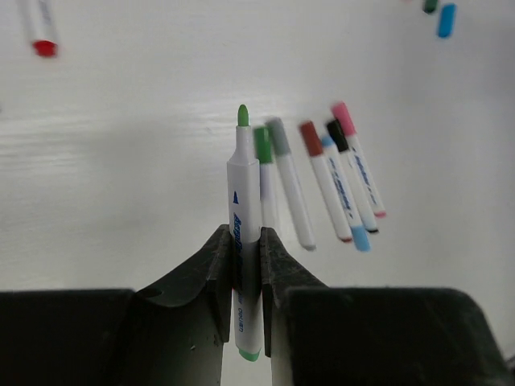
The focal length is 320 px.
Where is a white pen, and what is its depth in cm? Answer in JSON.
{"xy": [242, 165], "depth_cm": 10.8}
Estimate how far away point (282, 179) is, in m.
0.27
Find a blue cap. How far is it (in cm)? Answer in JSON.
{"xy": [360, 236], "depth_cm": 31.2}
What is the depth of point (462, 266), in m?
0.40
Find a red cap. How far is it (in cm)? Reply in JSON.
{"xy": [308, 130], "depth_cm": 27.2}
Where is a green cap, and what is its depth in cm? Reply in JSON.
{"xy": [261, 136], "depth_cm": 25.5}
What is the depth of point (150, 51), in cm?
21.7
